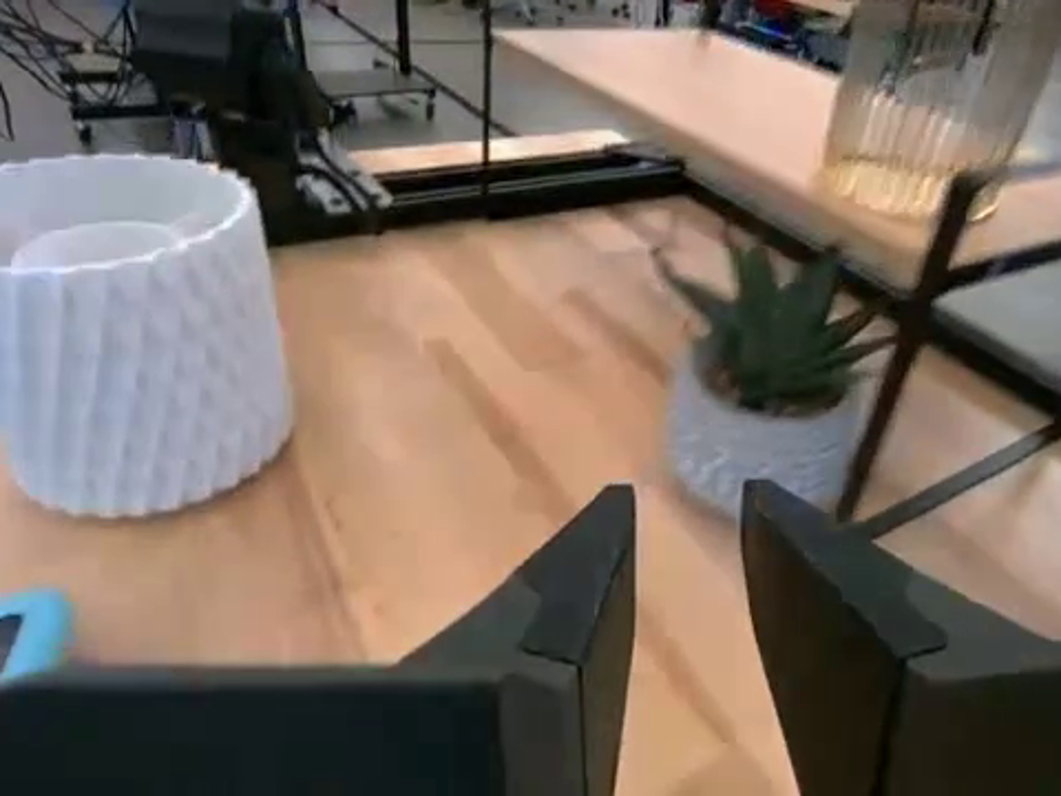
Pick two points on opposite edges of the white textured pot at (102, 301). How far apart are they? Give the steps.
Real span ≈ 15.3 cm
Opposite edges: (75, 158), (132, 514)
Span in pixels = √((132 − 75)² + (514 − 158)²) = 361 px
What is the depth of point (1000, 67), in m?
0.259
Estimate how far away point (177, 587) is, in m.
0.285
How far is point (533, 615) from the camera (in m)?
0.065
